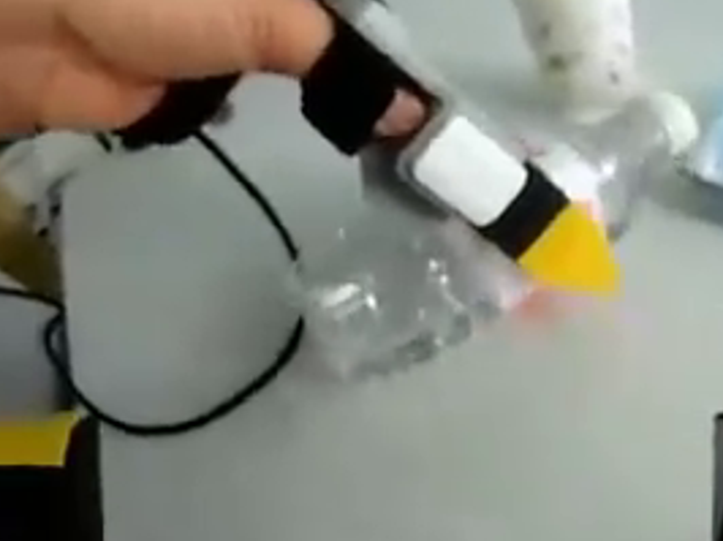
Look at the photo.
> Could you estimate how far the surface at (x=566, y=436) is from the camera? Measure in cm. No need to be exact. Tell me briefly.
The depth is 17 centimetres.
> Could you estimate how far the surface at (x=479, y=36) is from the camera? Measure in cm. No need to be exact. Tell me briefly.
The depth is 45 centimetres.
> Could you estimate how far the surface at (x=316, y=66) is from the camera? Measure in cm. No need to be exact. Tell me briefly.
The depth is 14 centimetres.
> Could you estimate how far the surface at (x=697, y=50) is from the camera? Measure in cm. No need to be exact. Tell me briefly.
The depth is 31 centimetres.
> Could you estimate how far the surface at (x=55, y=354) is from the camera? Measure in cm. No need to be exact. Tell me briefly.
The depth is 33 centimetres.
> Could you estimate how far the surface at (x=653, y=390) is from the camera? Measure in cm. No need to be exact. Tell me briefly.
The depth is 17 centimetres.
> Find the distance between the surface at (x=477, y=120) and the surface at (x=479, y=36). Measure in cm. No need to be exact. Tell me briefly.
Best guess: 35 centimetres.
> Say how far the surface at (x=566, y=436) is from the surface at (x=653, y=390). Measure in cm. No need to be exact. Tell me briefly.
It comes to 3 centimetres.
